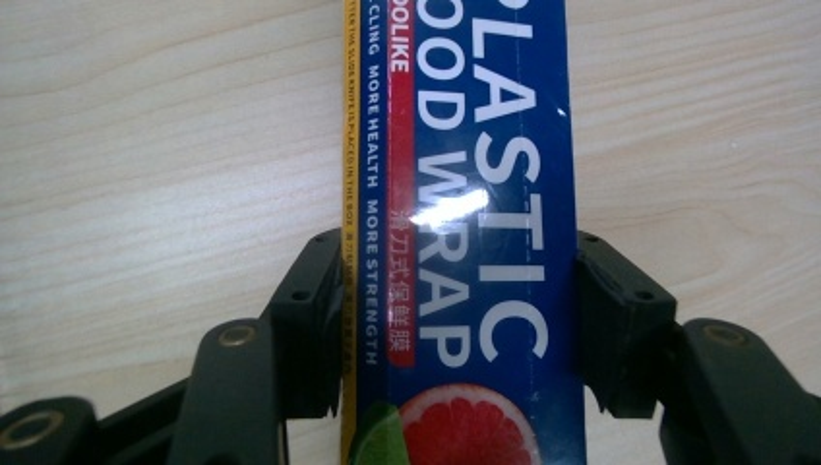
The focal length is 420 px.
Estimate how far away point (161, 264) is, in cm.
14.6
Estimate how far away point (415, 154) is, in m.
0.080
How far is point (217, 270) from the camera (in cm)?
14.8
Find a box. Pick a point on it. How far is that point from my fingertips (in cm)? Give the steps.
Where the fingertips would meet: at (446, 260), depth ≈ 11.4 cm
Box: at (463, 384), depth ≈ 7.3 cm
Ahead = object depth − fingertip depth = 7.3 − 11.4 = -4.1 cm
Right of the fingertips ≈ 0.0 cm
Down from the fingertips ≈ 1.9 cm
Distance = √(ahead² + right² + down²) = √((-4.1)² + 0.0² + 1.9²) = 4.5 cm
